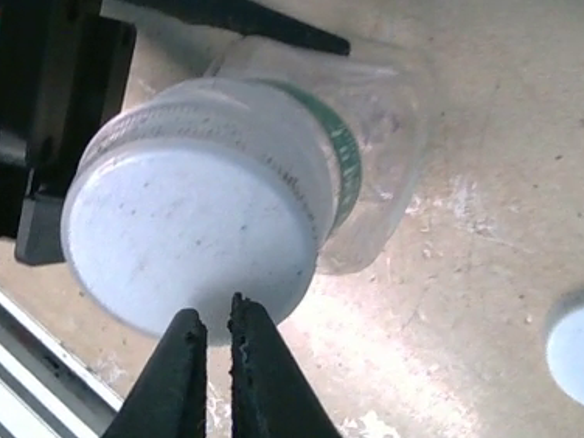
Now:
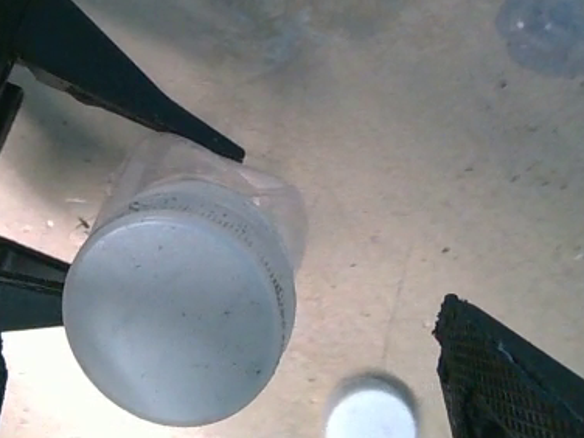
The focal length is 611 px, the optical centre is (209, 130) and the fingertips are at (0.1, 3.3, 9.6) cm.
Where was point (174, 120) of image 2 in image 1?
[254, 20]
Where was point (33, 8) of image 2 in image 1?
out of view
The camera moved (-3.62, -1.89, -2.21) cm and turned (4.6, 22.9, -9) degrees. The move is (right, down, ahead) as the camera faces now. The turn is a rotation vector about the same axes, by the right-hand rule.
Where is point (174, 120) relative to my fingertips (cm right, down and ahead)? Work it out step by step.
In image 1: (254, 20)
Lens distortion: small
Without the rotation = (254, 20) rotated by (-4.6, -22.9, 9) degrees = (18, 55)
Disparity in x = 18 - 174 = -156 px
Pixels from centre = 18 - 209 = -191 px
Depth = (focal length * move right - pixels from centre * move ahead) / disparity = (611 * (-3.62) - (-191) * (-2.21)) / (-156) = (-2211.82 - 422.11) / (-156) = -2633.93 / (-156) = 16.9 cm
Right of the camera = (x - centre x) * depth / focal length = (174 - 209) * 16.9 / 611 = -1.0 cm
Down from the camera = (y - centre y) * depth / focal length = (120 - 130) * 16.9 / 611 = -0.3 cm
From the fingertips = (right, down, depth) - fingertips = (-1.0, -0.3, 16.9) - (0.1, 3.3, 9.6) = (-1.1, -3.6, 7.3) cm
If I closed now, would that point be between the fingertips? no
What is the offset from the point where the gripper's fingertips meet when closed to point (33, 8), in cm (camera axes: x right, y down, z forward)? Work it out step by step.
In image 1: out of view, so can't triangulate
Depth ≈ 15.8 cm
Right of the camera = (x - centre x) * depth / focal length = (33 - 209) * 15.8 / 611 = -4.6 cm
Down from the camera = (y - centre y) * depth / focal length = (8 - 130) * 15.8 / 611 = -3.2 cm
From the fingertips = (right, down, depth) - fingertips = (-4.6, -3.2, 15.8) - (0.1, 3.3, 9.6) = (-4.7, -6.5, 6.2) cm
If I closed now, would that point be between the fingertips? no
